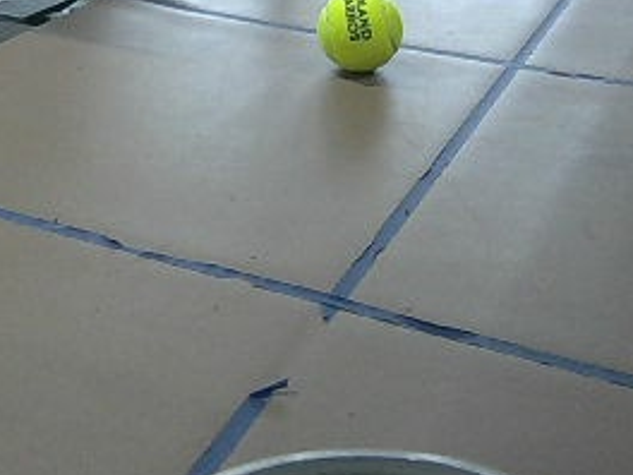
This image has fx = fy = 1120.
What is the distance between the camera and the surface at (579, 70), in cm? Approximately 92.0 centimeters
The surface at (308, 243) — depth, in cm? Approximately 65.2 centimeters
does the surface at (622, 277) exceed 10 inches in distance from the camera Yes
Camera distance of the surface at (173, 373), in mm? Approximately 538 millimeters
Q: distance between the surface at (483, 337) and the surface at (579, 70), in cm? Approximately 41.4 centimeters
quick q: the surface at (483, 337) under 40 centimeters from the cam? No
